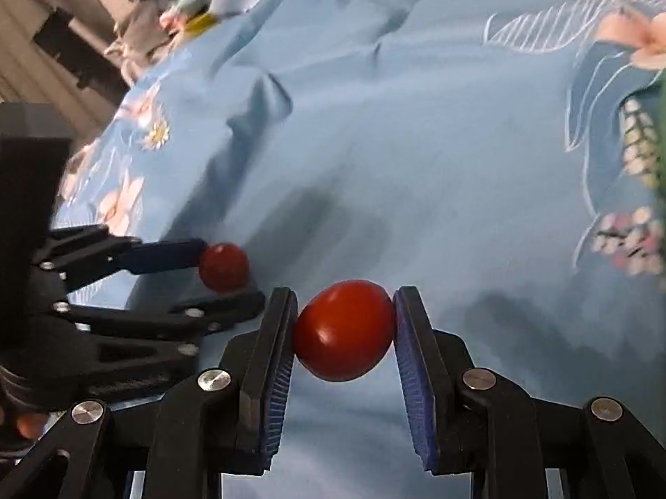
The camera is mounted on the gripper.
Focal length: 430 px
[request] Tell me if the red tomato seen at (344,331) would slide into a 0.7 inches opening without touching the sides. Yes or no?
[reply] no
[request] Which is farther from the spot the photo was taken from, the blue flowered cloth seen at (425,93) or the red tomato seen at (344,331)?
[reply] the blue flowered cloth
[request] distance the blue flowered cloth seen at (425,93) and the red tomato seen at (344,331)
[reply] 21.9 centimeters
